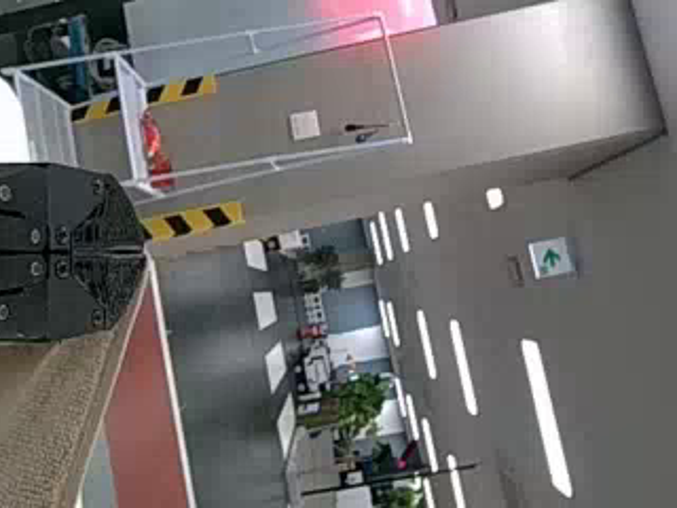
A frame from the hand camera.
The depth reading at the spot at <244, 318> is 562 cm.
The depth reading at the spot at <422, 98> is 209 cm.
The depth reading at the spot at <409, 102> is 209 cm.
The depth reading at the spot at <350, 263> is 1022 cm.
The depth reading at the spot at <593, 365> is 312 cm.
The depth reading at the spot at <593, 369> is 313 cm.
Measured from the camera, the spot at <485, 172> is 228 cm away.
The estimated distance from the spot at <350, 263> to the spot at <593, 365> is 726 cm.
